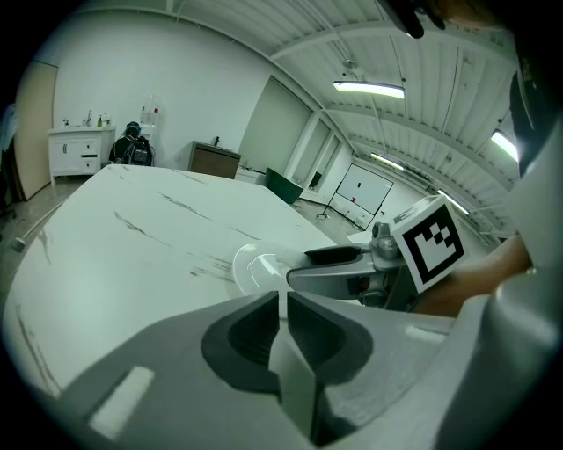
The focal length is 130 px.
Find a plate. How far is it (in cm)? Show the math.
Pixel: (262, 263)
Opposite edges: (232, 269), (312, 263)
Size in the image = √((312 - 232)² + (269 - 263)²) = 80 px
Physical size ≈ 12.5 cm
Distance = focal length × physical size / size in the image = 130 × 12.5 / 80 = 20.3 cm
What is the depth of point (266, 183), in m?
3.131
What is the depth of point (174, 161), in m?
1.834
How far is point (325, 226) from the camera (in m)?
3.192
